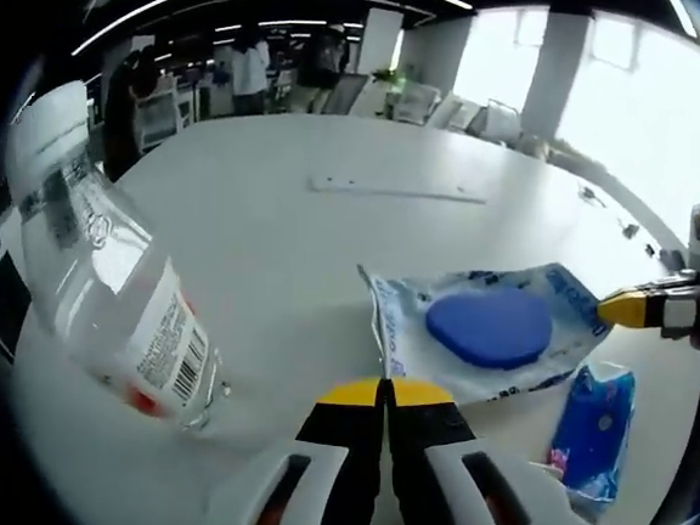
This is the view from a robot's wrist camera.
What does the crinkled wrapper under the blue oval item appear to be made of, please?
Thin plastic film
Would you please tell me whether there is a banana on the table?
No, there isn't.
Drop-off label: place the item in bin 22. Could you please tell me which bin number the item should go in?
Bin 22
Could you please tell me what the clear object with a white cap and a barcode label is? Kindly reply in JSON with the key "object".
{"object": "bottle"}
Give the depth of pixel 360,227 relative to the camera. [inches] No need to be exact. Tell me briefly.
Around 11 inches.
